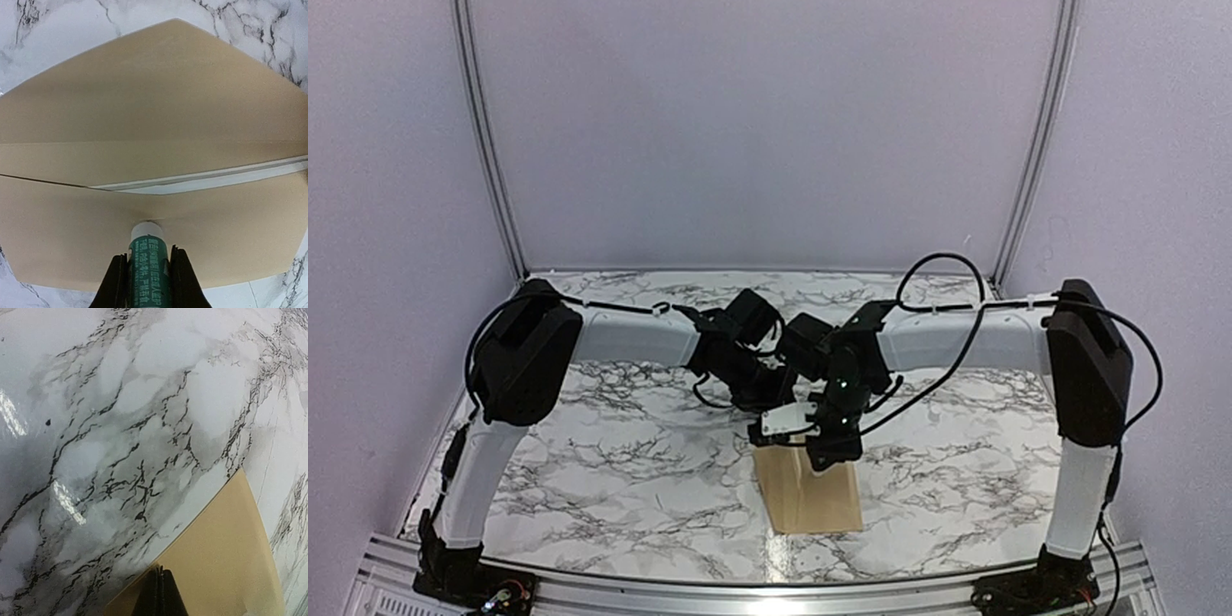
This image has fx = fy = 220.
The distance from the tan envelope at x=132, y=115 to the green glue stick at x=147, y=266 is 2.6 inches.
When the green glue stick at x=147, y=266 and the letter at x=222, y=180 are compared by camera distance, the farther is the letter.
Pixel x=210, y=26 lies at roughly 3.5 inches from the camera.
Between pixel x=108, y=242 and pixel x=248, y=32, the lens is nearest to pixel x=248, y=32.
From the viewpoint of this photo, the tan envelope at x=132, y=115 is 3.9 inches away.
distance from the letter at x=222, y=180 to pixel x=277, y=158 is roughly 1.4 inches
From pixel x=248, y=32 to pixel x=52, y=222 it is 5.8 inches.
